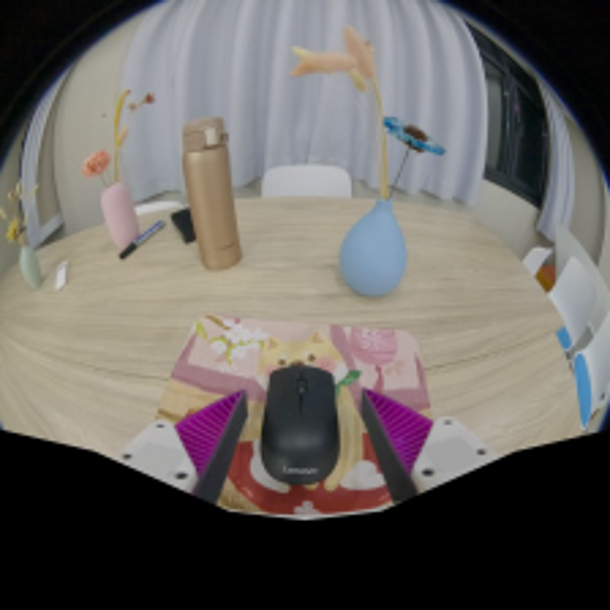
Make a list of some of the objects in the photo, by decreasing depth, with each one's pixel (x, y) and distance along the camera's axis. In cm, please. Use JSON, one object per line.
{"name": "white chair", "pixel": [284, 181], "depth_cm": 83.5}
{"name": "pink vase", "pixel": [118, 211], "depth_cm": 32.3}
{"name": "blue vase", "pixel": [374, 251], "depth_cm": 25.1}
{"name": "brown thermos bottle", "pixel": [208, 170], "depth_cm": 23.4}
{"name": "colorful mouse pad", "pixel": [221, 358], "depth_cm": 22.8}
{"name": "blue artificial flower", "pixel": [396, 126], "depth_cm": 15.8}
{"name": "black computer mouse", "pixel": [300, 442], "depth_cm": 14.3}
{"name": "small white object", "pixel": [450, 450], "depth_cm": 7.0}
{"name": "small white object", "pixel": [156, 450], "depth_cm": 7.0}

